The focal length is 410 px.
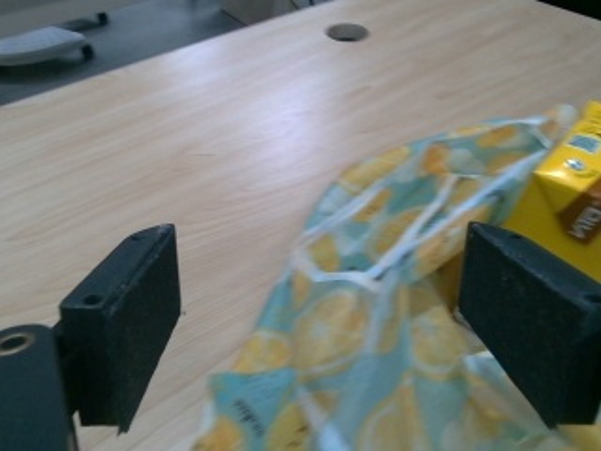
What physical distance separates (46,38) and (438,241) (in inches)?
72.40

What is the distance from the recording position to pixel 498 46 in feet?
1.46

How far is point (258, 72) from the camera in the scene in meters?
0.41

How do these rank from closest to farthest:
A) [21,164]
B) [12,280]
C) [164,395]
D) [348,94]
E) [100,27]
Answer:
1. [164,395]
2. [12,280]
3. [21,164]
4. [348,94]
5. [100,27]

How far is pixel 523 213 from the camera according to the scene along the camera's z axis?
0.16m

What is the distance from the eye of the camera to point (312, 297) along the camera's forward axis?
0.21m

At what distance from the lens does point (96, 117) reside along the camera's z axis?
35.9 centimetres

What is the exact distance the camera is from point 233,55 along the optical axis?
1.423 feet

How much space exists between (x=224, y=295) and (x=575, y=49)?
45.1 cm

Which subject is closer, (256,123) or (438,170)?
(438,170)

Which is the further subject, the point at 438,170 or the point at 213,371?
the point at 438,170

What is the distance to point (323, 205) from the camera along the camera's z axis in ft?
0.83

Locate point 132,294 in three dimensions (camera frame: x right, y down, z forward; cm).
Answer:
(-3.0, 1.2, 7.2)

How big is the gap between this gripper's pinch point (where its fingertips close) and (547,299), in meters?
0.06

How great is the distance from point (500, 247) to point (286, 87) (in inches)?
13.22

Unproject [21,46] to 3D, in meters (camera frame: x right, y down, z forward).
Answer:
(-1.057, -0.680, 1.475)

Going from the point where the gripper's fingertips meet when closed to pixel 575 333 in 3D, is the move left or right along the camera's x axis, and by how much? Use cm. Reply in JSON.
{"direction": "right", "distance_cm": 4.1}

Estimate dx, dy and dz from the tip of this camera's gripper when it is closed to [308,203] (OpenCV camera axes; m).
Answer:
(0.002, -0.023, 0.175)

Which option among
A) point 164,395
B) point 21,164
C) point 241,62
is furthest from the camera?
point 241,62

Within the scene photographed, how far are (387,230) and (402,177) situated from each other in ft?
0.12

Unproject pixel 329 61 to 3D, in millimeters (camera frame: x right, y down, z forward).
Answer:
(29, -170, 424)

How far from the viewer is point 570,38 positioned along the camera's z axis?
1.508ft

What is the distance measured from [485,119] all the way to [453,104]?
0.03 meters

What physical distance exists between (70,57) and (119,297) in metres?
1.92

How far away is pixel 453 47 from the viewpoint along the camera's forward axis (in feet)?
1.46

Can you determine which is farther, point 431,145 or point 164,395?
point 431,145

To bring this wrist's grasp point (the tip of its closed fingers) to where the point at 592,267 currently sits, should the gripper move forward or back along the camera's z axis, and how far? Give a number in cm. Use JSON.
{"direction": "forward", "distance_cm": 4.3}
